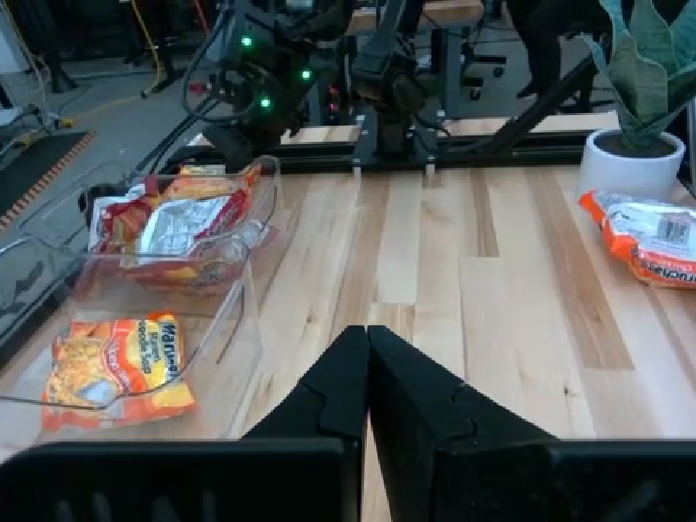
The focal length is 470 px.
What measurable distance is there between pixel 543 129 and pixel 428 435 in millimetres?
804

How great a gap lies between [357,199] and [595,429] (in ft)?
1.373

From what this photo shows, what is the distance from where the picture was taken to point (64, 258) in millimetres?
489

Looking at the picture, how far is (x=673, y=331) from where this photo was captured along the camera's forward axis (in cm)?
42.9

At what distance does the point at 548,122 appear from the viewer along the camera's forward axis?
798 mm

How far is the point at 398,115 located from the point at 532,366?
1.336ft

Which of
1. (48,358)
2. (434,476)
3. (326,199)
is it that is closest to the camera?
(434,476)

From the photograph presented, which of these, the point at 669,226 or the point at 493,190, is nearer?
the point at 669,226

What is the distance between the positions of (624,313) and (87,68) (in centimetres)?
608.1

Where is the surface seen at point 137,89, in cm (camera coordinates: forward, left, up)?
(449.2, 207.2, 168.7)

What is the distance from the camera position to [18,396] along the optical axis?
419mm

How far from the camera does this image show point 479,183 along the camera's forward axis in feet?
2.221

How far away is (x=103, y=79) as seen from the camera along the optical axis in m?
4.906

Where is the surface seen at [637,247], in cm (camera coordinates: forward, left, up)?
(46.1, -27.5, 1.3)

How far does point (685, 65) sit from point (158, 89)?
15.582 ft

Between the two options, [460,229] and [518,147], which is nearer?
[460,229]

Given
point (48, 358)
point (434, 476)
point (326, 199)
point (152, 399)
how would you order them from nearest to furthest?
point (434, 476)
point (152, 399)
point (48, 358)
point (326, 199)

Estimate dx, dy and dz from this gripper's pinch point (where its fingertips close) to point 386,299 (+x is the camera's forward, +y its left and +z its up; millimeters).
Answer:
(386, -36, -20)

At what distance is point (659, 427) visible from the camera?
1.167ft

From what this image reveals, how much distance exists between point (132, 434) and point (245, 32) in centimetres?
40.5

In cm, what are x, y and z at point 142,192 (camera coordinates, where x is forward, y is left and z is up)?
(53.5, 24.0, 8.0)

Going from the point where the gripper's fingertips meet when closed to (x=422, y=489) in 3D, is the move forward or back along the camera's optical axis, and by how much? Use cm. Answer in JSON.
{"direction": "back", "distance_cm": 4.4}

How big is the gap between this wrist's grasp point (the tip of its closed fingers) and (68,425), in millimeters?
364

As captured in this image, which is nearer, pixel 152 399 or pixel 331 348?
pixel 331 348

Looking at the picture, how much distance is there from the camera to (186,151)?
82.0 centimetres

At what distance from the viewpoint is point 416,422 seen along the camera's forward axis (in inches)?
2.62

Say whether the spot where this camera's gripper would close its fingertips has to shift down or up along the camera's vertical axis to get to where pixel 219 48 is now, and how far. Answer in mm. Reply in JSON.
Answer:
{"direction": "up", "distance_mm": 245}
